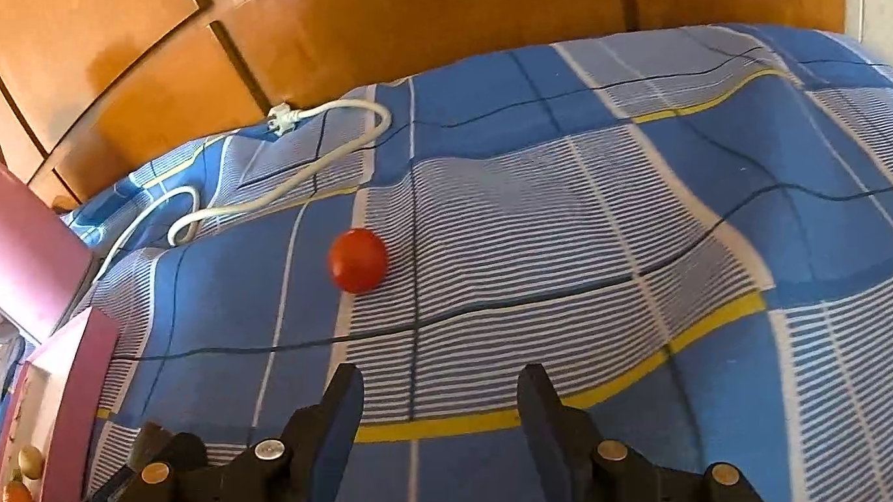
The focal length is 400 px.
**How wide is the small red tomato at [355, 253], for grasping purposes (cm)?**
3 centimetres

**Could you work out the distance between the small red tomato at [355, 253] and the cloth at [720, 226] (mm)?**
163 millimetres

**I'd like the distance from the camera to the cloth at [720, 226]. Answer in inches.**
5 inches

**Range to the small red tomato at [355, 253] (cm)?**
18 centimetres

